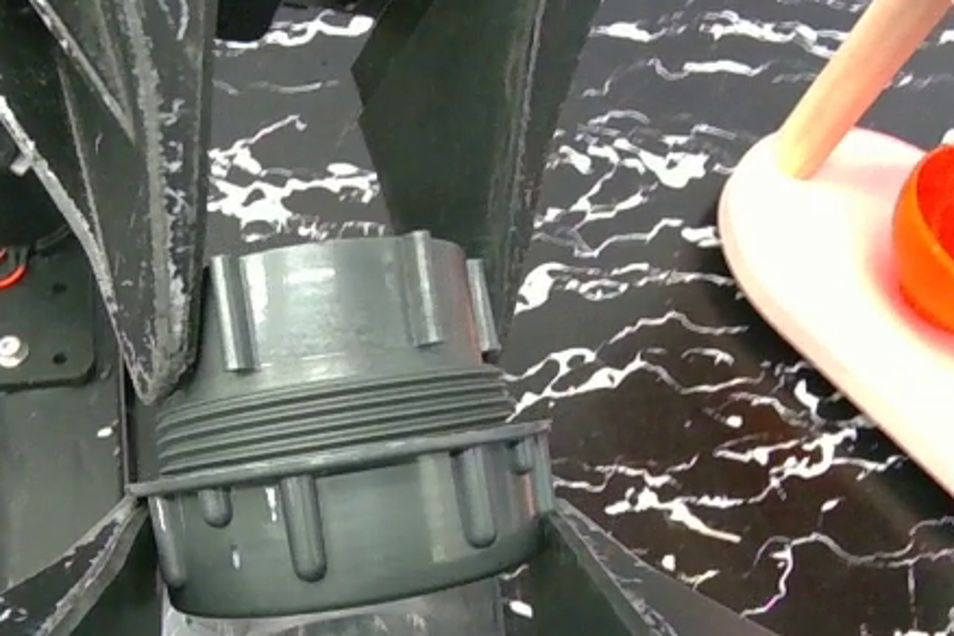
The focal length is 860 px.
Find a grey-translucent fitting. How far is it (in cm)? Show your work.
Position in the image: (338, 462)
Opposite edges: (312, 246), (359, 606)
Span in pixels = √((359 - 312)² + (606 - 246)²) = 363 px
True span ≈ 4.9 cm
Depth = focal length × true span / span in pixels = 860 × 4.9 / 363 = 11.6 cm
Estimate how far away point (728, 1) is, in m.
0.608
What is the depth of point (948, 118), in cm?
57.6
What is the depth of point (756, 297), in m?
0.451
